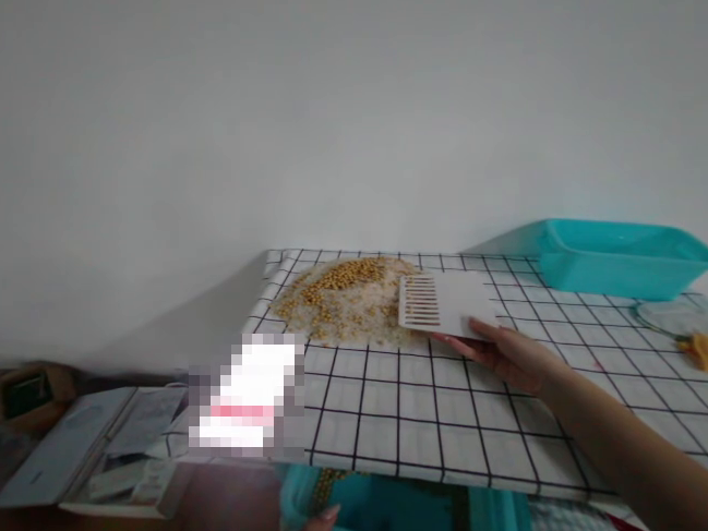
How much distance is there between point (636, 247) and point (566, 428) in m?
0.42

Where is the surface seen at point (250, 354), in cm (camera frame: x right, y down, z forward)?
(-11.8, 13.5, 39.5)

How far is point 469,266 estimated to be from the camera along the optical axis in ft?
2.05

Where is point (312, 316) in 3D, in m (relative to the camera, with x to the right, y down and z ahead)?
(-0.058, 0.092, 0.478)

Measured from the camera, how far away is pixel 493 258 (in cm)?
64.4

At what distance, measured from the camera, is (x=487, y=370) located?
1.320ft

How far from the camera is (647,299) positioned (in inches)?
21.24

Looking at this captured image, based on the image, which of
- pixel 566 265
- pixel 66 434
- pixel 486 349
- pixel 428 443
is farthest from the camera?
pixel 66 434

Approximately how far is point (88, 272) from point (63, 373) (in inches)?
23.67

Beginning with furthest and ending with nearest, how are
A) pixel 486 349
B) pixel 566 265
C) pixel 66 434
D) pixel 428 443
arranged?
1. pixel 66 434
2. pixel 566 265
3. pixel 486 349
4. pixel 428 443

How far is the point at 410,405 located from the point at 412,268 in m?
0.30

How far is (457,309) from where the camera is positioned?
0.46m

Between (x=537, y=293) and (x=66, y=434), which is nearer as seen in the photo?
(x=537, y=293)

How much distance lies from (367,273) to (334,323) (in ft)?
0.43

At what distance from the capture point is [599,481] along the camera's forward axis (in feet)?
1.00

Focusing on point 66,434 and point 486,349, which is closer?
point 486,349

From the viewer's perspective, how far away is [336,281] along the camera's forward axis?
1.740ft

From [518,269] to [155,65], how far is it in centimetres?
82.0

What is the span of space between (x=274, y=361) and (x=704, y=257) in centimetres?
60.6

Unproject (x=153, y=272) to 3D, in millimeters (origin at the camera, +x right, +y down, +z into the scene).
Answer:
(-467, 22, 781)

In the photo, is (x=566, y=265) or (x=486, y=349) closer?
(x=486, y=349)

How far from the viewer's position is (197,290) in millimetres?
790

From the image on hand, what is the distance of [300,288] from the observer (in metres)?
0.53
